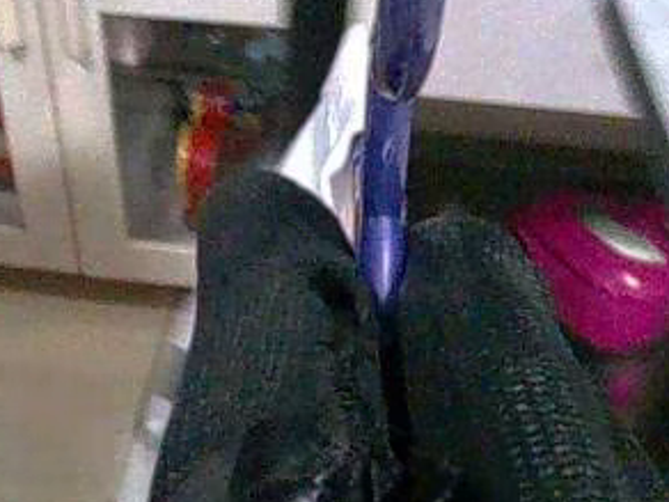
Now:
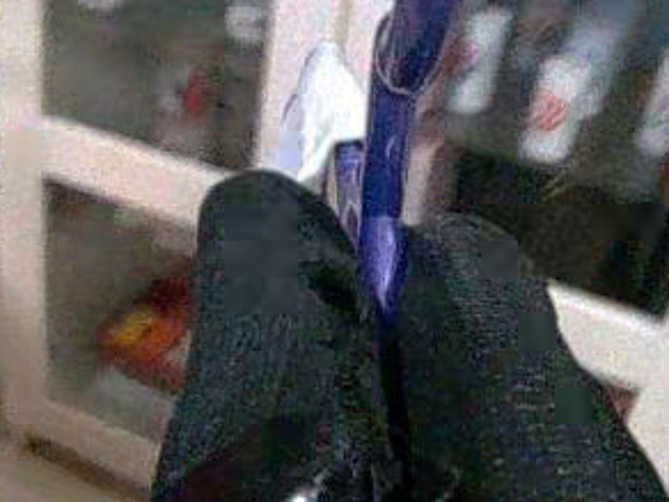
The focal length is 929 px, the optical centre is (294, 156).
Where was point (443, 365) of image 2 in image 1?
on the gripper
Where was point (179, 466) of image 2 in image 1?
on the gripper
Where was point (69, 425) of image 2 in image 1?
out of view
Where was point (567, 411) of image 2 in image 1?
on the gripper
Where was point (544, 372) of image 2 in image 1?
on the gripper
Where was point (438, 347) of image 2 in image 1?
on the gripper
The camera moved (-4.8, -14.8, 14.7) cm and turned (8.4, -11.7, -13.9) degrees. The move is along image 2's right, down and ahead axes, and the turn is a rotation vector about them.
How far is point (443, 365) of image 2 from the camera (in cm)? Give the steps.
Match in image 1: it moves with the camera, so can't triangulate
Depth ~ 7.1 cm
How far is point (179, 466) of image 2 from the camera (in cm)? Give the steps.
Match in image 1: it moves with the camera, so can't triangulate
Depth ~ 6.3 cm
